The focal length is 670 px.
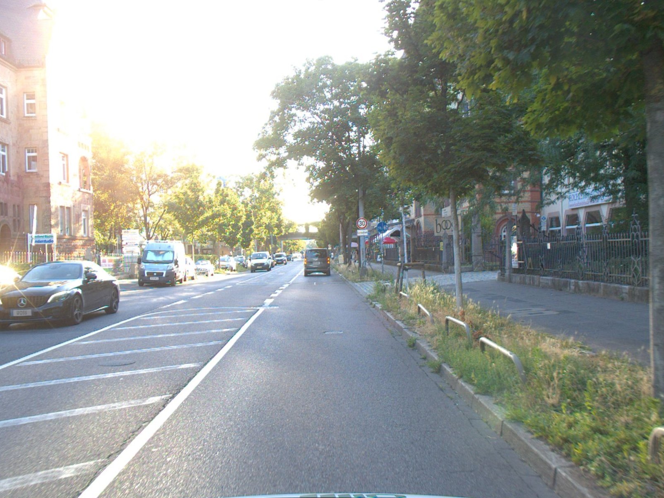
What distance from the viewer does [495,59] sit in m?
5.34

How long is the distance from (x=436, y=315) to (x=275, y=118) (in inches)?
1075

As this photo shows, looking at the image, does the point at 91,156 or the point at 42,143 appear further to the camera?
the point at 91,156

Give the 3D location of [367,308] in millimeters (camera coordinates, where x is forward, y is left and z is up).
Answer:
(18159, -959, -1531)

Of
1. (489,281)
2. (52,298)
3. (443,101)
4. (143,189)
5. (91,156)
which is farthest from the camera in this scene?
(143,189)

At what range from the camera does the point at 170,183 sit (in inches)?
2435

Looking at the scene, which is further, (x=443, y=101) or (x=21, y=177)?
(x=21, y=177)

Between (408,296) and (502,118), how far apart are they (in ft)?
19.8

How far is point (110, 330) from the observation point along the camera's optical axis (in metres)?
13.8

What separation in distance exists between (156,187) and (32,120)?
2278 centimetres

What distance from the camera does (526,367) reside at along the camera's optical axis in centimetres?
699

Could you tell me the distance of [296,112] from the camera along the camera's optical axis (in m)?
42.6

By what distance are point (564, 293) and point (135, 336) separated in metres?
11.2

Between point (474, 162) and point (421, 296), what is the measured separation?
6.06 meters

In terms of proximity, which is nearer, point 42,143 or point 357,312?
point 357,312

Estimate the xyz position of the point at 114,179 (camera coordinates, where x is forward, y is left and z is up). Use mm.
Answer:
(61929, 20267, 6122)

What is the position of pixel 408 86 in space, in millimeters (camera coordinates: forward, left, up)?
(11694, -1327, 2694)

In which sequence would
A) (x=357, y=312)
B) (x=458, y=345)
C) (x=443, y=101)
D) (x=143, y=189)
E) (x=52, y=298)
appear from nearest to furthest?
(x=458, y=345), (x=443, y=101), (x=52, y=298), (x=357, y=312), (x=143, y=189)

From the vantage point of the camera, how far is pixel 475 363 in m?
7.44

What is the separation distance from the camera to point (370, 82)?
11776 mm

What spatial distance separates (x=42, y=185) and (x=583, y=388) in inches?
1714

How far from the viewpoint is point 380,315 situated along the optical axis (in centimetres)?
1625

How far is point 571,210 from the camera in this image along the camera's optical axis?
46061mm
